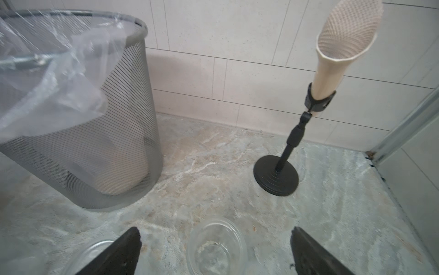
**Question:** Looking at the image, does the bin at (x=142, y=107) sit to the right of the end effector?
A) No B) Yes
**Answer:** A

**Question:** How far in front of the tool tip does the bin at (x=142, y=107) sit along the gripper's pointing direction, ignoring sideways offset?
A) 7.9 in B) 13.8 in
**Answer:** A

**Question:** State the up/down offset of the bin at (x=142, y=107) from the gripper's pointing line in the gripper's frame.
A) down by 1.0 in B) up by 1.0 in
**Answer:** B

